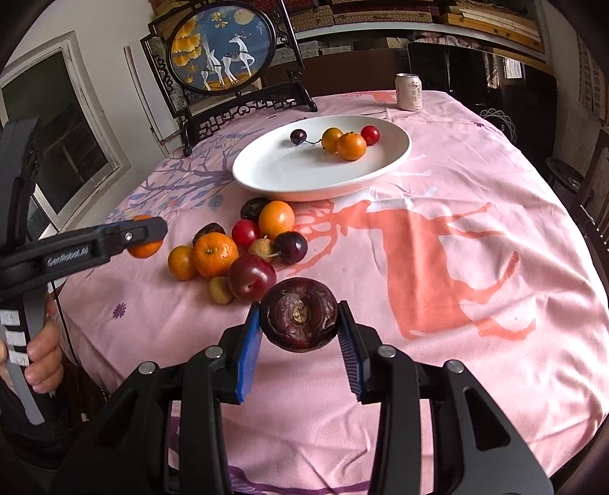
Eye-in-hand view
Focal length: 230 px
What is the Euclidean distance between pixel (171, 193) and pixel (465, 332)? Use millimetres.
That's roughly 496 millimetres.

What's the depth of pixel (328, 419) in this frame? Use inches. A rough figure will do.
It's roughly 4 inches from the lens.

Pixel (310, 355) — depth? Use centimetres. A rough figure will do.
Looks like 15 centimetres.

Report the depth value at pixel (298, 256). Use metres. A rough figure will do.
The depth is 0.20 metres.

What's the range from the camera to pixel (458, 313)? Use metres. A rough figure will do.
Roughly 0.14 metres.

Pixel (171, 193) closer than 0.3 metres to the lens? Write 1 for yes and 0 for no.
0

